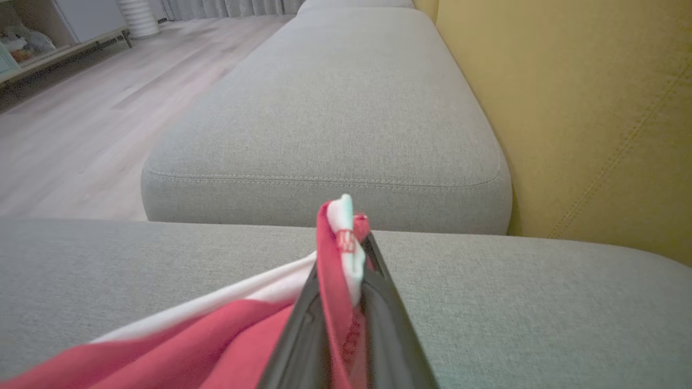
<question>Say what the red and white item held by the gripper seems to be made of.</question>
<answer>It seems to be made of soft, thin fabric.</answer>
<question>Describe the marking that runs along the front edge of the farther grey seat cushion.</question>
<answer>A line of stitching runs across the cushion near its front edge.</answer>
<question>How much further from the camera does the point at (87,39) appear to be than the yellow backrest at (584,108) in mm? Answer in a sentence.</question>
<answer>With the yellow backrest at (584,108) set to zero depth, the point at (87,39) sits at 1529 mm.</answer>
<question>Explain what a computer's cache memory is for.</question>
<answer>It keeps frequently used data close to the processor so it can be reached quickly.</answer>
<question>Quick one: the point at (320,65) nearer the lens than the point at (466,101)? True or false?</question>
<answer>False</answer>
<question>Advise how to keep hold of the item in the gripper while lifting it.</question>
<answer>Keep the jaws closed and lift slowly.</answer>
